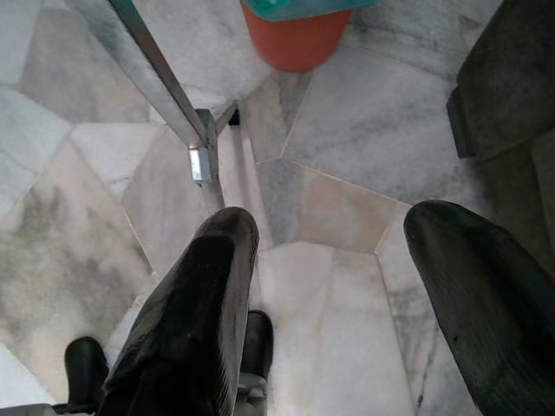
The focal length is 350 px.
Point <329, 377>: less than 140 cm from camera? Yes
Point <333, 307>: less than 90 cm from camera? Yes
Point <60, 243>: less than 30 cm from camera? No
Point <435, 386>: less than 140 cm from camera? Yes
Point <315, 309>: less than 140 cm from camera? Yes
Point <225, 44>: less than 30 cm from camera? No
